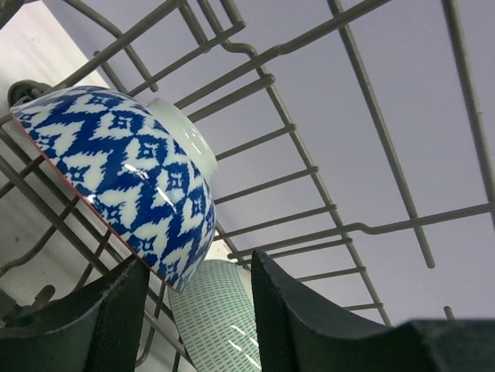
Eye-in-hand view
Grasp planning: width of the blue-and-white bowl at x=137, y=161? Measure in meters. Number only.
0.081
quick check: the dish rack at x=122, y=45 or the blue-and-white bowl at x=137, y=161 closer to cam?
blue-and-white bowl
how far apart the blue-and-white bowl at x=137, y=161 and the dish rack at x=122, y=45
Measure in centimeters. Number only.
10.5
